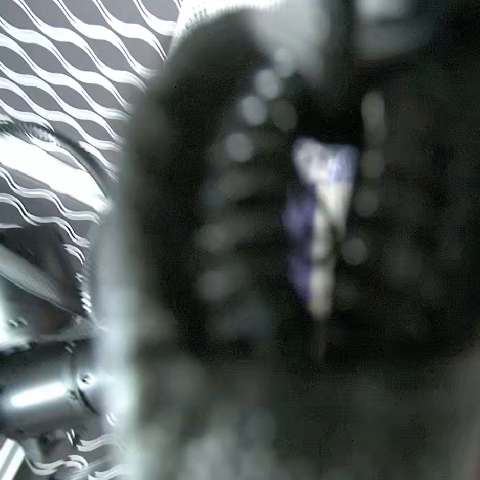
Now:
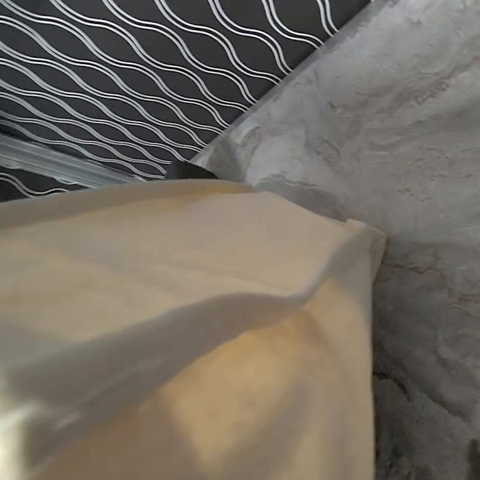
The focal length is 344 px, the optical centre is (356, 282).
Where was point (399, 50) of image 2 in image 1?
out of view
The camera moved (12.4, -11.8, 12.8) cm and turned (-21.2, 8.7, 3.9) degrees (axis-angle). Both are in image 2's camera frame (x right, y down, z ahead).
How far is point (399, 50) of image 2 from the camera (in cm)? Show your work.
In image 1: out of view, so can't triangulate
Depth by eye ≈ 27.6 cm
